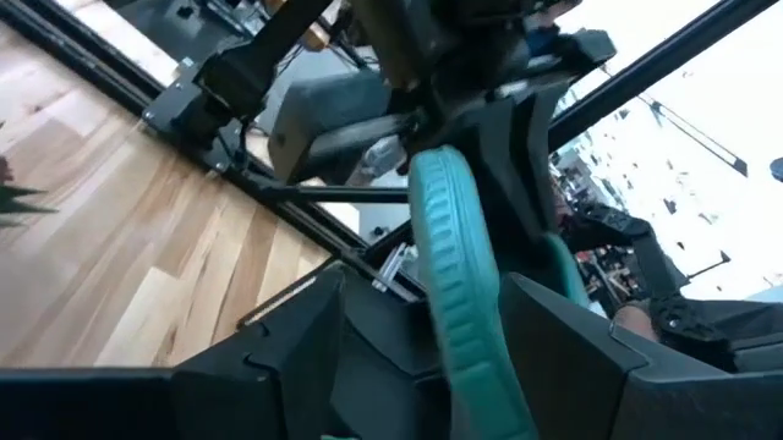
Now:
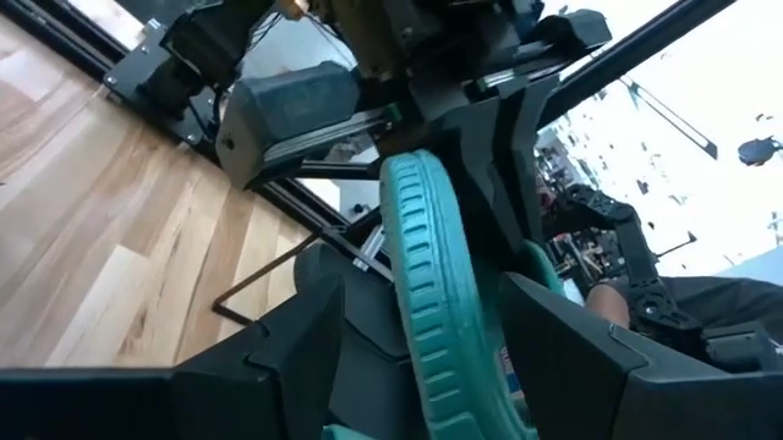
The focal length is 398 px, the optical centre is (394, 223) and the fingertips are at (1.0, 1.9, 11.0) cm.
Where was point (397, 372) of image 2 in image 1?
[414, 391]
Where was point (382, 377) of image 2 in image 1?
[399, 396]
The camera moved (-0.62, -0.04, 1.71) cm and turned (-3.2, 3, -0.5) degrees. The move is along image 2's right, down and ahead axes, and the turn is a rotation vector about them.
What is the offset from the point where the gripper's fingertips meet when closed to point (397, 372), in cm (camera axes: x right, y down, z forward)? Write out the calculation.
Same point in image 1: (414, 391)
Lens distortion: small
With the camera's turn undone = (414, 391) rotated by (3.2, -3, 0.5) degrees = (392, 365)
Shift in y = 365 − 372 = -7 px, too small to triangulate
Estimated depth ≈ 35.4 cm
Right of the camera = (x − centre x) × depth / focal length = (397 − 394) × 35.4 / 398 = 0.3 cm
Down from the camera = (y − centre y) × depth / focal length = (372 − 223) × 35.4 / 398 = 13.3 cm
From the fingertips = (right, down, depth) − fingertips = (0.3, 13.3, 35.4) − (1.0, 1.9, 11.0) = (-0.7, 11.4, 24.4) cm
Between the fingers? no
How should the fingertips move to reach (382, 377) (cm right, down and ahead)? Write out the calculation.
Same point in image 1: (399, 396)
Lens distortion: small
With the camera's turn undone = (399, 396) rotated by (3.2, -3, 0.5) degrees = (377, 370)
Shift in y = 370 − 377 = -7 px, too small to triangulate
Estimated depth ≈ 33.4 cm
Right of the camera = (x − centre x) × depth / focal length = (382 − 394) × 33.4 / 398 = -1.0 cm
Down from the camera = (y − centre y) × depth / focal length = (377 − 223) × 33.4 / 398 = 12.9 cm
From the fingertips = (right, down, depth) − fingertips = (-1.0, 12.9, 33.4) − (1.0, 1.9, 11.0) = (-2.0, 11.0, 22.4) cm
Between the fingers? no
